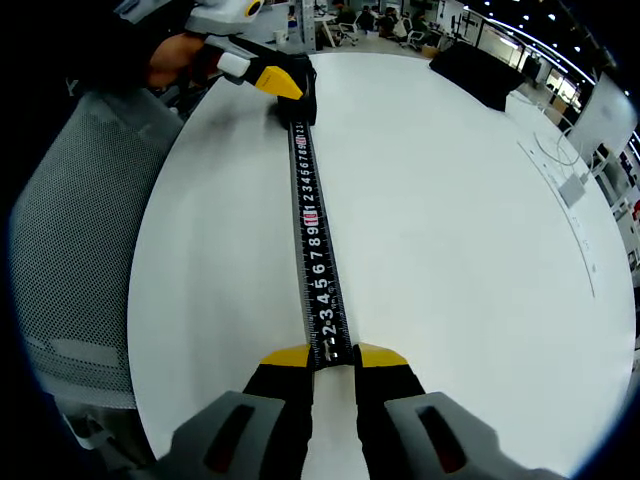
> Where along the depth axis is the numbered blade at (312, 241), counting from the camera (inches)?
5.6
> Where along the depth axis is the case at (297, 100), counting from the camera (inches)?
7.5
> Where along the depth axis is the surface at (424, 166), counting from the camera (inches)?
7.5
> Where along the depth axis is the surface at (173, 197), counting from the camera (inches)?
7.4
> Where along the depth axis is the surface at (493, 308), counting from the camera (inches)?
5.0
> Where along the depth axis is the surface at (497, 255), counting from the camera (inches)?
5.8
